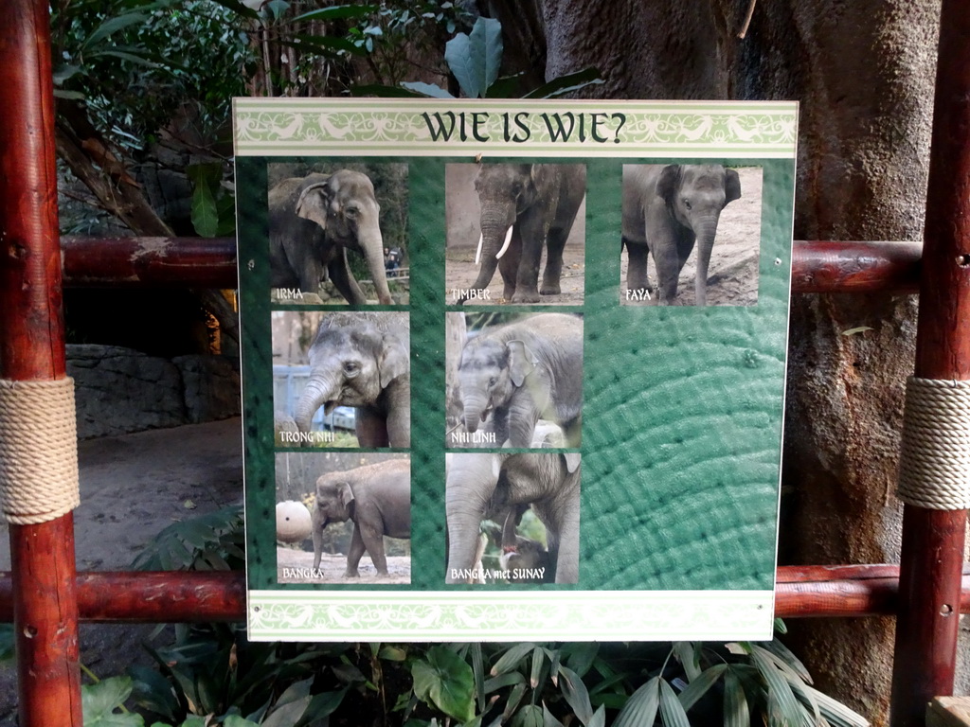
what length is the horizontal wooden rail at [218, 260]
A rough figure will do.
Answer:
1080 mm.
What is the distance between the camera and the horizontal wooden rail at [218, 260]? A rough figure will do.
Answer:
I'd estimate 909 mm.
